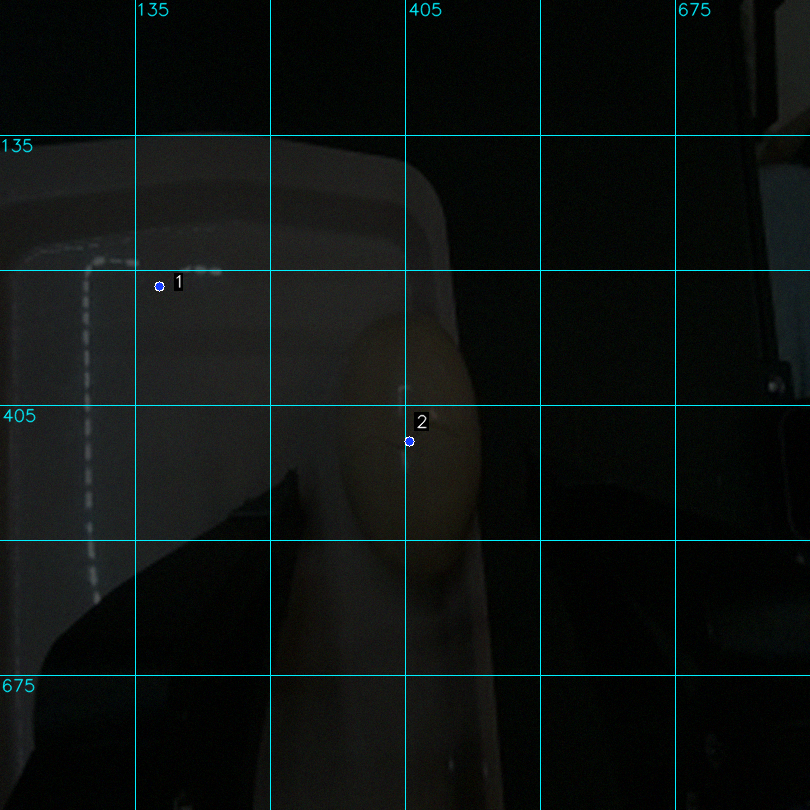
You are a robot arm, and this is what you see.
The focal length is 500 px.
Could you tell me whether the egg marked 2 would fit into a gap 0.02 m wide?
No
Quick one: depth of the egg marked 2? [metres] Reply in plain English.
It's roughly 0.147 m from the lens.
